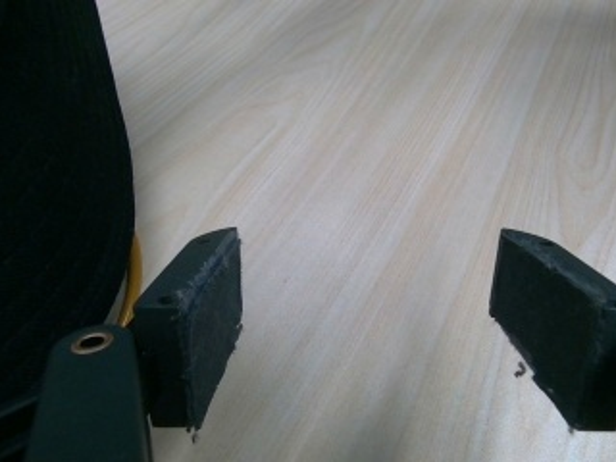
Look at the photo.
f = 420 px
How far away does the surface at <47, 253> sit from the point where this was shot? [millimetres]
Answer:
About 126 millimetres.
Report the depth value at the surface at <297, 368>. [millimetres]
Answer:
About 153 millimetres.
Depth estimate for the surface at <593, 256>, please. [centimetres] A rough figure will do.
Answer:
About 17 centimetres.
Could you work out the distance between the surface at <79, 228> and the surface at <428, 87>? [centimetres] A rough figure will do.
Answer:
About 20 centimetres.
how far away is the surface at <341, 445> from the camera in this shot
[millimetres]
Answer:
About 136 millimetres.
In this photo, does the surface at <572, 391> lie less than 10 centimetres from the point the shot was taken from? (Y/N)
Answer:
Y.
